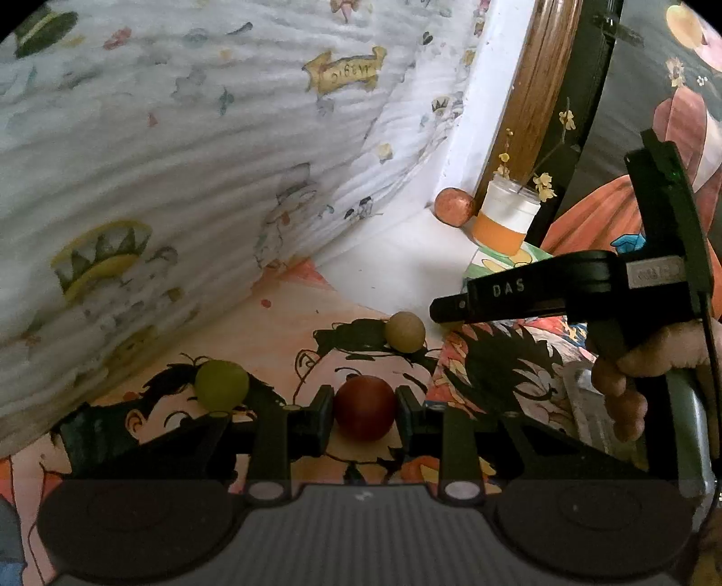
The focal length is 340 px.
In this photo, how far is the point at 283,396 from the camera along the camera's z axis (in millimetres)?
174

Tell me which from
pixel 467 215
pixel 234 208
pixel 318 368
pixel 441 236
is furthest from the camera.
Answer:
pixel 467 215

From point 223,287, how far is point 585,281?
17.1cm

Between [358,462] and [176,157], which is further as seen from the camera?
[358,462]

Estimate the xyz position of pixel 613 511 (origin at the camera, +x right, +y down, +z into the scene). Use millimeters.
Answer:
(49, 39, 43)

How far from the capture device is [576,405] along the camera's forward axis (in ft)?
0.71

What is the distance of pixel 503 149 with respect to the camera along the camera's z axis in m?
0.48

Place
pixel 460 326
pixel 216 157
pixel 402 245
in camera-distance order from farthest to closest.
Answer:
1. pixel 402 245
2. pixel 460 326
3. pixel 216 157

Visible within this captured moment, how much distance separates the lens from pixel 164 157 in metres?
0.09

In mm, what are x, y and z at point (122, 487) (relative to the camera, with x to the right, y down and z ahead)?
(-51, 37, 50)

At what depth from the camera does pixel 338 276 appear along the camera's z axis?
0.28 metres

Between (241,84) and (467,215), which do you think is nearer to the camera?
(241,84)

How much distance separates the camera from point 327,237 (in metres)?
0.24

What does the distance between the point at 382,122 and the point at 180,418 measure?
0.25 m

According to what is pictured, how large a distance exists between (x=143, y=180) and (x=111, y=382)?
0.09 m

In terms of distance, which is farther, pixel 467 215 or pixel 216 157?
pixel 467 215

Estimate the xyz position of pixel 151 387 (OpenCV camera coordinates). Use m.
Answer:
(-0.108, 0.038, 0.142)

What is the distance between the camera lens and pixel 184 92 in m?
0.08

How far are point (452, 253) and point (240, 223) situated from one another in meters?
0.32

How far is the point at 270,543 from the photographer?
0.04m

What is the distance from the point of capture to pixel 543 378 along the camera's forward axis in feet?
0.81

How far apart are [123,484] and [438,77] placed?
13.78 inches

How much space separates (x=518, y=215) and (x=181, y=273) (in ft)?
1.44
